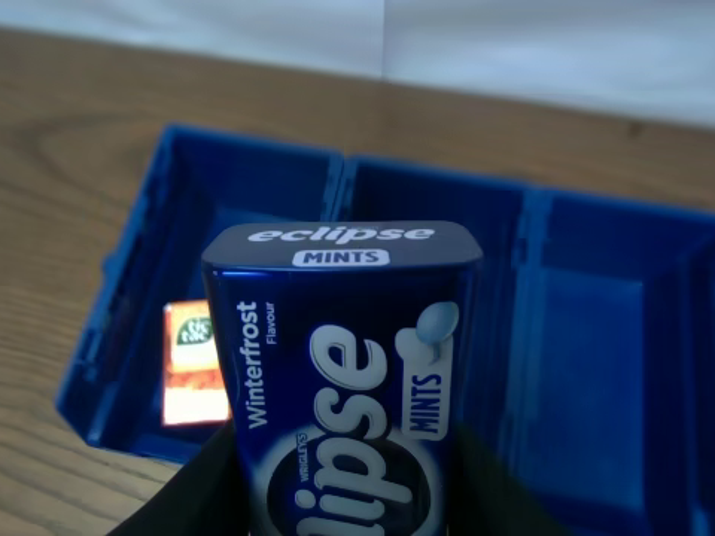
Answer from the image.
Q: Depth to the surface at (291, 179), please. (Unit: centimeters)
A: About 27.8cm.
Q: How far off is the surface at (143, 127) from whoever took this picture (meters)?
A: It's roughly 0.367m from the lens.
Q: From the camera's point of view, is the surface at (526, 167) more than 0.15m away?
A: yep
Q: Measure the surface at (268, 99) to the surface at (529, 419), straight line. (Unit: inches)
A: Estimated: 11.6in.
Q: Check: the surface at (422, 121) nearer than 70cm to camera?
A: yep
